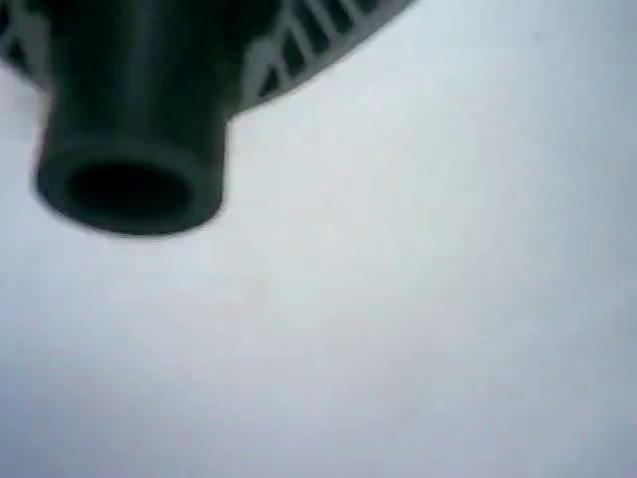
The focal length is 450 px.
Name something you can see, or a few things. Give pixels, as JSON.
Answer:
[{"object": "black sleeve", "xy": [130, 149]}]

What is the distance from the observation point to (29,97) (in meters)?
0.160
